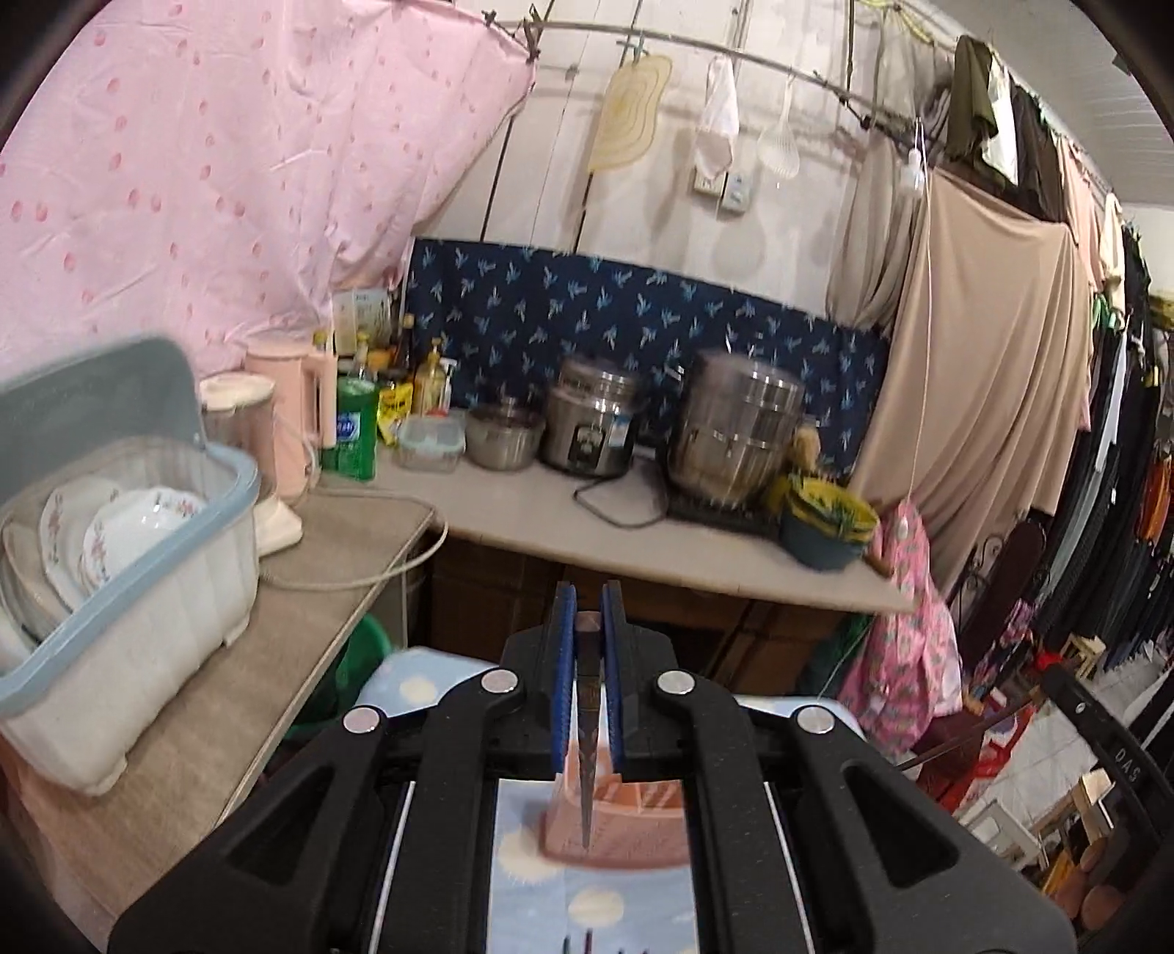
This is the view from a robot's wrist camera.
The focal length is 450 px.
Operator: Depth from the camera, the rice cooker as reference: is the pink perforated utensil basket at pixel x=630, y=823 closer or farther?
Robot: Closer.
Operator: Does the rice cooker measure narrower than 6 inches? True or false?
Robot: False.
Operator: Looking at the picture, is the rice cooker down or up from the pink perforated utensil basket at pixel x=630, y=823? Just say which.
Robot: Up.
